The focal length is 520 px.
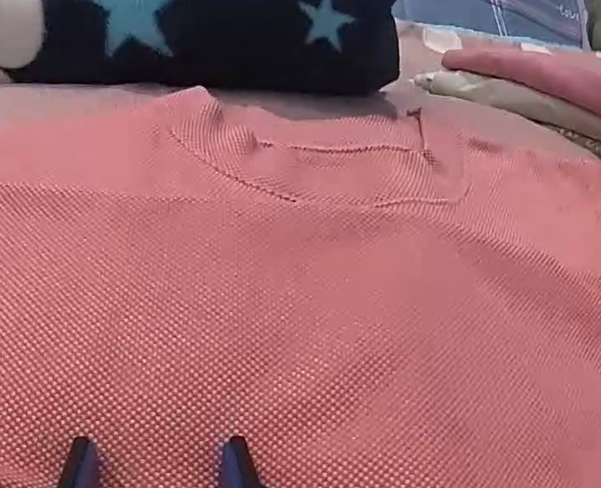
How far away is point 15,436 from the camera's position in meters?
0.092

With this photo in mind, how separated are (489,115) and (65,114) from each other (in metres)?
0.265

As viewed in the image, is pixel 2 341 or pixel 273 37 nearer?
pixel 2 341

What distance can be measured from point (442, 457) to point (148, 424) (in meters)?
0.073

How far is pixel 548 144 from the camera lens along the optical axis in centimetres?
32.3

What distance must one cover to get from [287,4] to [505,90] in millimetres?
245

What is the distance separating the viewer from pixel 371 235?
0.180m

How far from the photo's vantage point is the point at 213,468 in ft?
0.336

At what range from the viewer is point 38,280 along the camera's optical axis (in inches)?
5.03

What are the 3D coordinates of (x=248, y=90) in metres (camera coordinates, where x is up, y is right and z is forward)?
(0.079, -0.023, 0.256)

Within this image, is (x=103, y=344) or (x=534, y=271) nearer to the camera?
(x=103, y=344)

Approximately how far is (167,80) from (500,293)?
0.185 metres

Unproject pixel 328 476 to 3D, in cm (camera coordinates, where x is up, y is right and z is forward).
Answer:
(-5.0, 0.8, 10.6)

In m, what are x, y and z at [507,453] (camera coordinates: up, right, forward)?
(-0.053, 0.060, 0.126)

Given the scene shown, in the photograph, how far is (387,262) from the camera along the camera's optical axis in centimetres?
17.1

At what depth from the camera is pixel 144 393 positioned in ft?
0.365

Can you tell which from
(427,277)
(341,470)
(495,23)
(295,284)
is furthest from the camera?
(495,23)

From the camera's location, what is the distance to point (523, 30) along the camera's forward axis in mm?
934

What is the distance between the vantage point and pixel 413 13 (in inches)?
32.48

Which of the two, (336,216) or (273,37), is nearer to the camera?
(336,216)

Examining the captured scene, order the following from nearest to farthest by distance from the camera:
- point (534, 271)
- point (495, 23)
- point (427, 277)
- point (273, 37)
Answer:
point (427, 277), point (534, 271), point (273, 37), point (495, 23)

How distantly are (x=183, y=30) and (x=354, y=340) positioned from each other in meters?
0.176

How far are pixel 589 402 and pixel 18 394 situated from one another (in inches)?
6.96
